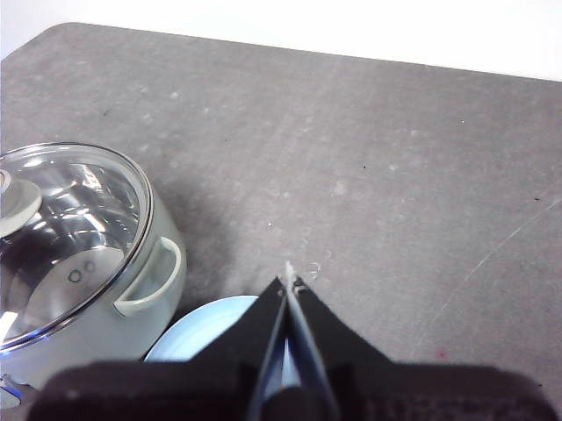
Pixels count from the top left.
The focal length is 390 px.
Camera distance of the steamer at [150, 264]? 13.9 inches
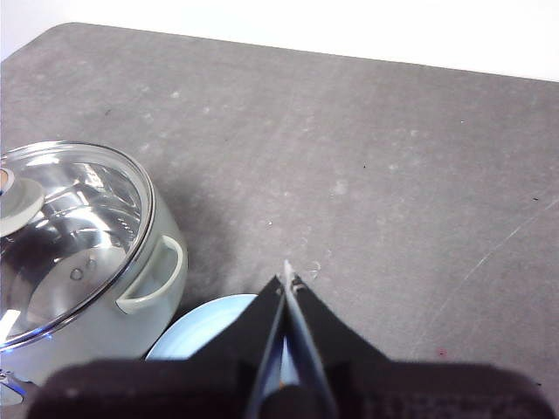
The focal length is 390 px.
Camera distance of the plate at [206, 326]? 16.4 inches
